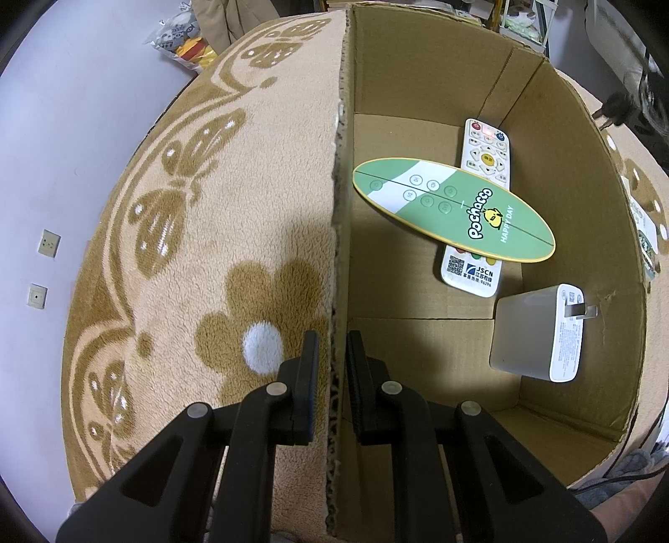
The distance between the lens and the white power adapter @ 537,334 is 10 centimetres.
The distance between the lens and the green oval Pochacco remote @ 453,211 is 14 centimetres.
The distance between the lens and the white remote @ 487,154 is 16 centimetres.
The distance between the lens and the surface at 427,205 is 15 centimetres.
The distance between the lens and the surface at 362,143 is 18 centimetres.
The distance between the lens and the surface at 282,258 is 18 centimetres.
